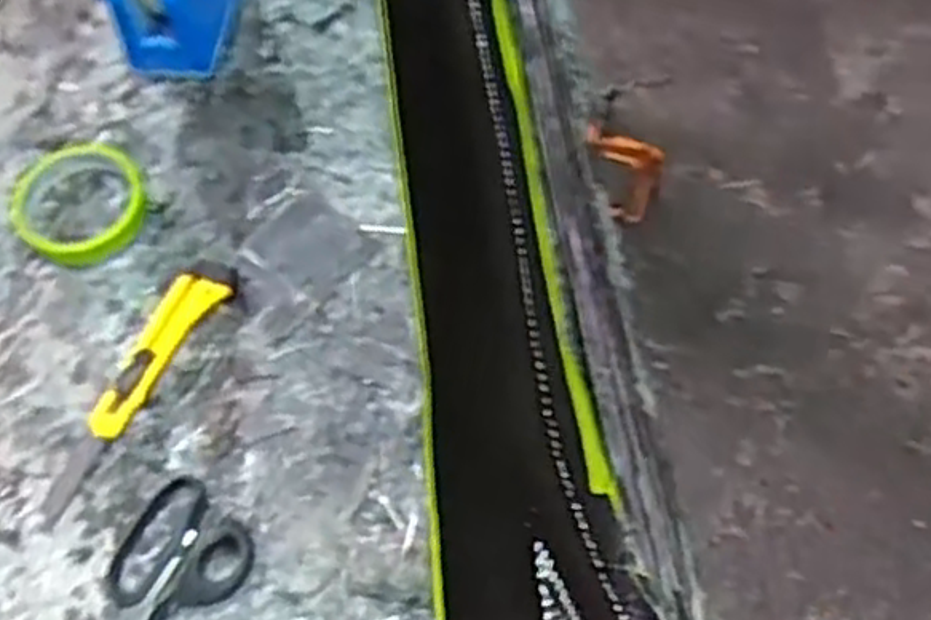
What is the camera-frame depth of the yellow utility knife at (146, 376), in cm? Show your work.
Edge pixels: (234, 271), (42, 510)
True size across the line of sight ≈ 20.6 cm
Size in the image = √((234 − 42)² + (510 − 271)²) = 307 px
Focal length ≈ 1070 px
Depth = focal length × true size ÷ size in the image = 1070 × 20.6 ÷ 307 = 71.8 cm
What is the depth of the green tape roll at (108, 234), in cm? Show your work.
Edge pixels: (9, 204), (148, 204)
True size across the line of sight ≈ 10.2 cm
Size in the image = 148 − 9 = 139 px
Depth = focal length × true size ÷ size in the image = 1070 × 10.2 ÷ 139 = 78.5 cm
